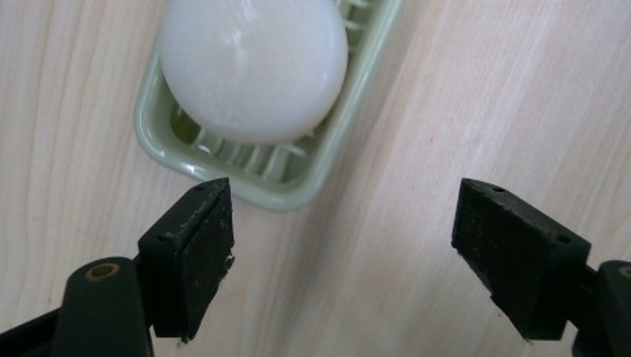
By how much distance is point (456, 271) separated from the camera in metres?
0.170

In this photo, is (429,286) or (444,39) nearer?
(444,39)

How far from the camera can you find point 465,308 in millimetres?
173

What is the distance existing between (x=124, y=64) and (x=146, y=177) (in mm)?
58

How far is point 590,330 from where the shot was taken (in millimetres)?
61

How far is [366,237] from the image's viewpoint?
0.169 meters

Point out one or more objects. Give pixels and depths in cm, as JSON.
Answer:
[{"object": "white oval soap bar", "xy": [253, 63], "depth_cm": 10.8}, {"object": "pale green ribbed soap dish", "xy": [293, 174], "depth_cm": 14.3}]

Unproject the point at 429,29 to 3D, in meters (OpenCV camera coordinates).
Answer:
(0.053, -0.070, 0.150)

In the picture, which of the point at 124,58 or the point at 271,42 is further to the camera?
the point at 124,58

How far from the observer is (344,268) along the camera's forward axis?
0.567 ft

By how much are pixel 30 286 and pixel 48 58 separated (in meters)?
0.129

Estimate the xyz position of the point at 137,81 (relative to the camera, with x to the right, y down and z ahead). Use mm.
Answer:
(-90, -50, 163)

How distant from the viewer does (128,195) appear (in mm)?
173

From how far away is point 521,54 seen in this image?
0.491 feet

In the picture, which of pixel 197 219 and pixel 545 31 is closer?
pixel 197 219

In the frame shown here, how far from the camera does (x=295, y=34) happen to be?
10.7 cm

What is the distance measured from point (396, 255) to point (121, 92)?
6.50 inches

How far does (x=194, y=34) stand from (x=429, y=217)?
5.25 inches
